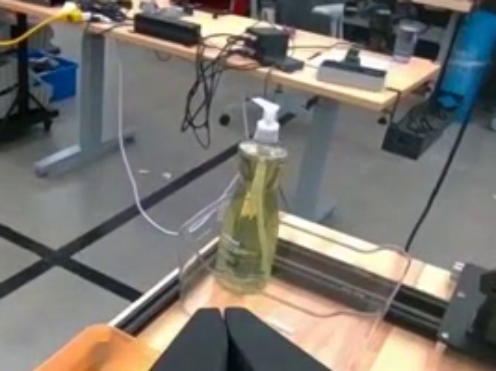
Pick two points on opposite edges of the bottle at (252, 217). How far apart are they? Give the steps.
Physical size ≈ 24.1 cm
Endpoints: (237, 293), (275, 103)
Size in pixels = √((275 − 237)² + (293 − 103)²) = 194 px
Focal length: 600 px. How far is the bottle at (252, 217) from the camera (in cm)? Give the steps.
Distance from the camera = focal length × physical size / size in pixels = 600 × 24.1 / 194 = 74.5 cm
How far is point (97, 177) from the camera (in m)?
2.945
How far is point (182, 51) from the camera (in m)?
2.159
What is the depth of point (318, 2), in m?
3.381
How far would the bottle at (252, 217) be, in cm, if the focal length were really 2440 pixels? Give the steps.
Distance from the camera = focal length × physical size / size in pixels = 2440 × 24.1 / 194 = 303.1 cm
